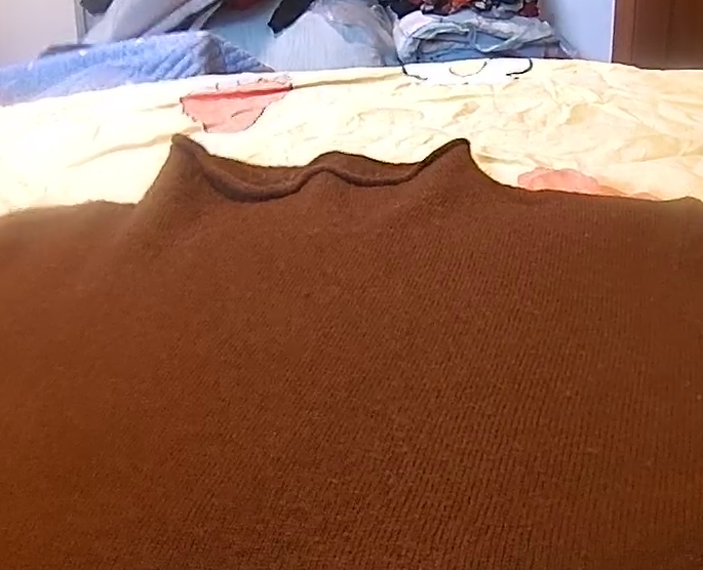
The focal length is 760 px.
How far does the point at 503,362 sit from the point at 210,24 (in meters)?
1.743

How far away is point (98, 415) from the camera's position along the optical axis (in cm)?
21.2

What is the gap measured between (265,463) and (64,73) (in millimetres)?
913

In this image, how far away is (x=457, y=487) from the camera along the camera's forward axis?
168 millimetres

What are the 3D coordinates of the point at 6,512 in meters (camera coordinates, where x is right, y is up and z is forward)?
(-0.093, -0.054, 0.181)

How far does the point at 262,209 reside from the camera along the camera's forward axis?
13.72 inches

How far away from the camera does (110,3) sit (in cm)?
202.0

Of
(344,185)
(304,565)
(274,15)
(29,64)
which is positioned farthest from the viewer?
(274,15)

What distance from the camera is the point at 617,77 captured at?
560 mm

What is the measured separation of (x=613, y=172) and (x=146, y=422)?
25.8 cm

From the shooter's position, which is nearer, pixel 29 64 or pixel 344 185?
pixel 344 185

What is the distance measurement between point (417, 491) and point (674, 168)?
0.270m

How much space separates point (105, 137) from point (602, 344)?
419 millimetres

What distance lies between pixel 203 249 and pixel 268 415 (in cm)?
12.9

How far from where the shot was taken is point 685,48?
2.003 metres

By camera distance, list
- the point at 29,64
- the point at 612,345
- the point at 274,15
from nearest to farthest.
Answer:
the point at 612,345 < the point at 29,64 < the point at 274,15

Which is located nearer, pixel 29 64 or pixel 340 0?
pixel 29 64

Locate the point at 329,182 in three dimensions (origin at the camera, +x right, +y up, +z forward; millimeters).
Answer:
(-11, 49, 368)

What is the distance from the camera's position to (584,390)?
0.643 feet

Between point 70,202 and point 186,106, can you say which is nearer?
point 70,202

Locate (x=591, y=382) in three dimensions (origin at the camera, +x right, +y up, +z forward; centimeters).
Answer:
(6.5, -2.6, 19.9)

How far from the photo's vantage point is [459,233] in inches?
11.69

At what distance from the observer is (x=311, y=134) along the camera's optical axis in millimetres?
462
